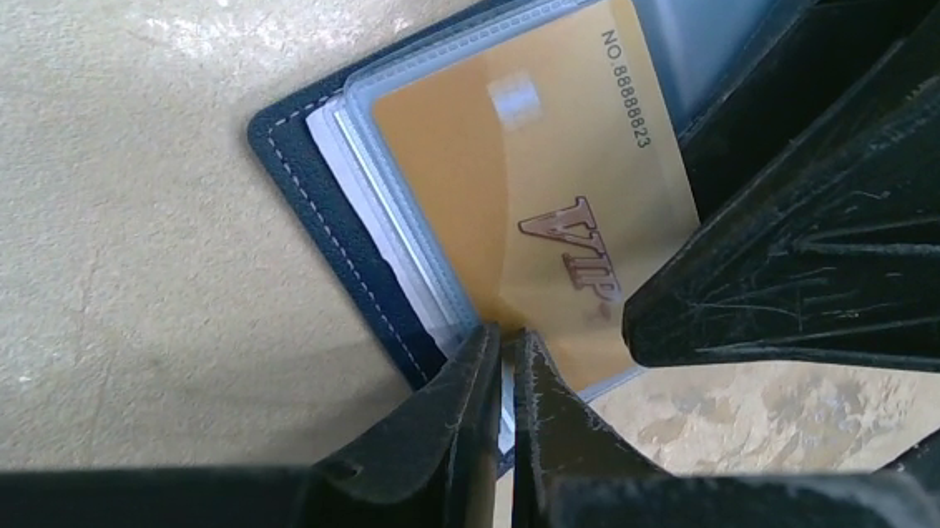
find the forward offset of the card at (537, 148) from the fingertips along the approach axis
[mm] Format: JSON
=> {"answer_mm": 17}
